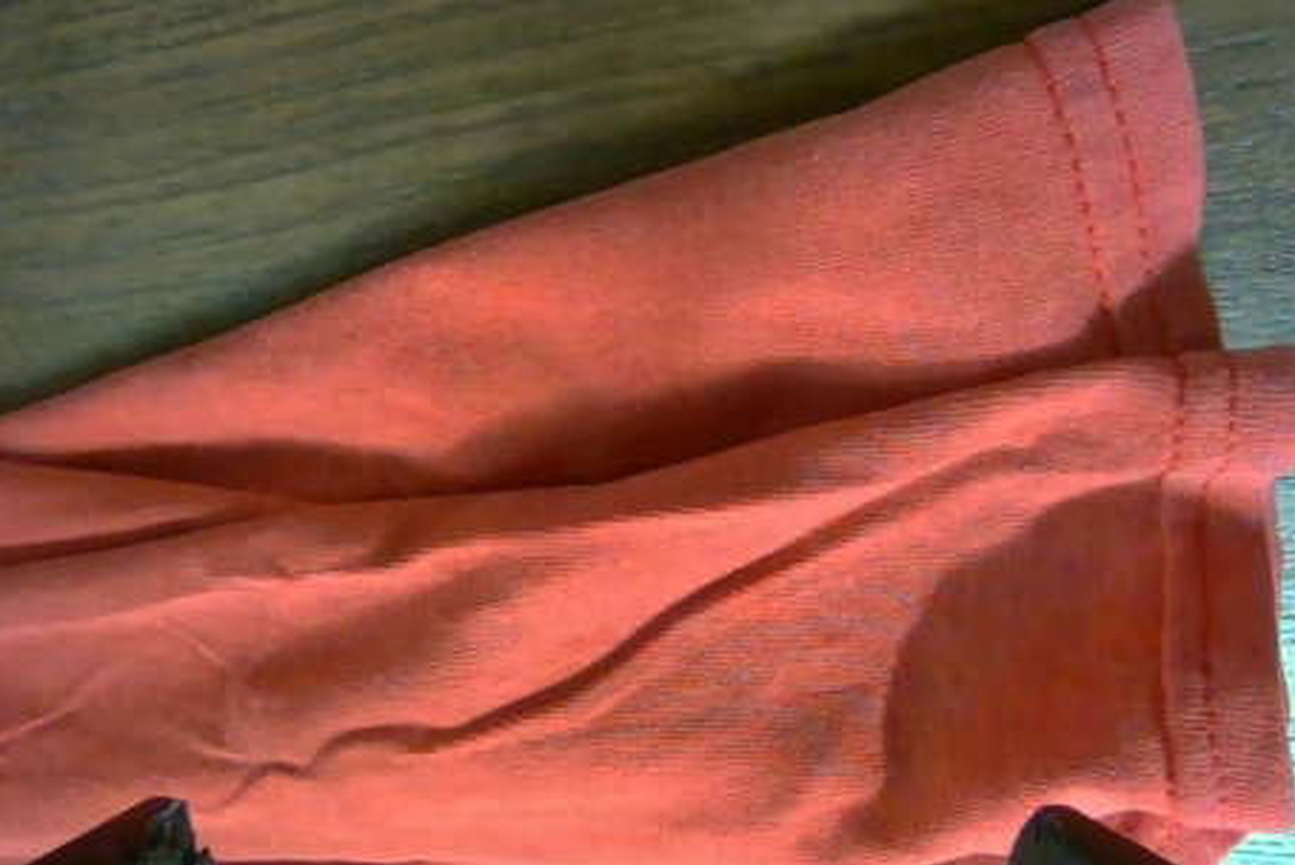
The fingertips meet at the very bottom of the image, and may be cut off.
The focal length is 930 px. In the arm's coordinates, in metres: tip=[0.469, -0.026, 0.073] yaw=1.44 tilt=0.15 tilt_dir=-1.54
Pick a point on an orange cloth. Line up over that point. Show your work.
Orange cloth: pixel (680, 555)
Spot straight below the gripper: (660, 577)
Error right in the image: about 0.004 m
Error up in the image: about 0.003 m
Image right, in the arm's axes = (cos(yaw), sin(yaw)) = (cos(1.44), sin(1.44)) = (0.130, 0.991)
Image up, in the arm's axes = (-sin(yaw), cos(yaw)) = (-0.991, 0.130)
Move = error right * image right + error up * image up = 0.004 * (0.130, 0.991) + 0.003 * (-0.991, 0.130) = (-0.002, 0.004) m
Goal = tip + move = (0.469, -0.026) + (-0.002, 0.004) = (0.467, -0.022) m
Length of the move = sqrt((-0.002)^2 + 0.004^2) = 0.004 m
Lined up before the move (within 0.02 m)? 0.004 < 0.02, so yes
